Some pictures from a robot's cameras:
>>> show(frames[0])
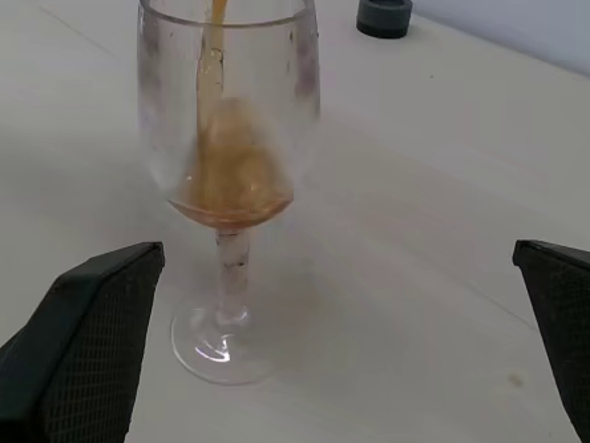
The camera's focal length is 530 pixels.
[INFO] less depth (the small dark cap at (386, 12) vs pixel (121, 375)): Pixel (121, 375).
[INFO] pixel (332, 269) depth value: 32.9 cm.
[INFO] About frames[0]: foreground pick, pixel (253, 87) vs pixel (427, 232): Pixel (253, 87).
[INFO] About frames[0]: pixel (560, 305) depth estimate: 8.8 cm.
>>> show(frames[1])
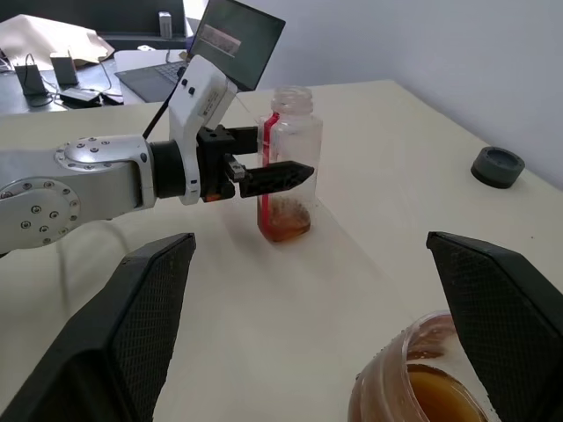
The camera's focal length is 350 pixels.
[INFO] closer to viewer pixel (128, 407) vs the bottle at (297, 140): Pixel (128, 407).
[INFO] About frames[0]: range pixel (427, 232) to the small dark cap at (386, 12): 35.9 cm.
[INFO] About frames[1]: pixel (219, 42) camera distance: 104.2 cm.
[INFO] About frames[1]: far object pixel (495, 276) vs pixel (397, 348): Pixel (397, 348).
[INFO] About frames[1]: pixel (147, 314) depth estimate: 6.8 cm.
